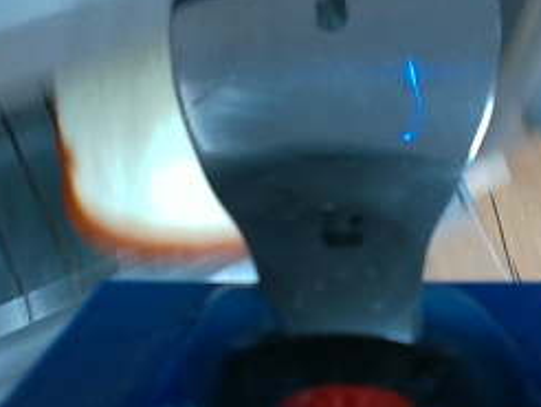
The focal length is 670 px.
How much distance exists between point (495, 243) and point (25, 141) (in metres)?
0.30

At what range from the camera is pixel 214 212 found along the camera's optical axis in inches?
9.66

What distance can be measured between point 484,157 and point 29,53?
10.28 inches

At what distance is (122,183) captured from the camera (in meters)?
0.24

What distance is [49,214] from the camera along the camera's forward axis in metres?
0.26

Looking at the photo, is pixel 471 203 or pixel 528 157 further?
pixel 528 157

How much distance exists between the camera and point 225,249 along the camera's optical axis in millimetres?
264

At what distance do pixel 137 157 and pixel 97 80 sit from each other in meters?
0.04

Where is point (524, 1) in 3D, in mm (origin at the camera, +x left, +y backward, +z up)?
(-106, -282, 84)

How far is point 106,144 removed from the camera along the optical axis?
24.9 cm

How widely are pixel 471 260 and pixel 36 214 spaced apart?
0.905 feet

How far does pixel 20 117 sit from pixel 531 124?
0.804 ft

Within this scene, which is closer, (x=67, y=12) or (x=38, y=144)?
(x=67, y=12)

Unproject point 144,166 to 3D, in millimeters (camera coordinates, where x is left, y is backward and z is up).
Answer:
(47, -248, 14)

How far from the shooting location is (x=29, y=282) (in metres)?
0.25

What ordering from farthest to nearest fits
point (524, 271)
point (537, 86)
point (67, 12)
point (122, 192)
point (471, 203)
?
point (524, 271), point (471, 203), point (537, 86), point (122, 192), point (67, 12)

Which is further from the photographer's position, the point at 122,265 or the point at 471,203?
the point at 471,203

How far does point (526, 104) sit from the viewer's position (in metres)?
0.33

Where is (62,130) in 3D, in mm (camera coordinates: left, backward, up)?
(77, -250, 27)

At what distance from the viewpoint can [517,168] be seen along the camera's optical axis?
459 millimetres

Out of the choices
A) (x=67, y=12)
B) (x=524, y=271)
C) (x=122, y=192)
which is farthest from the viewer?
(x=524, y=271)

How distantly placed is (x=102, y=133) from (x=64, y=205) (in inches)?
1.24

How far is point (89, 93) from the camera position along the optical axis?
0.837 ft
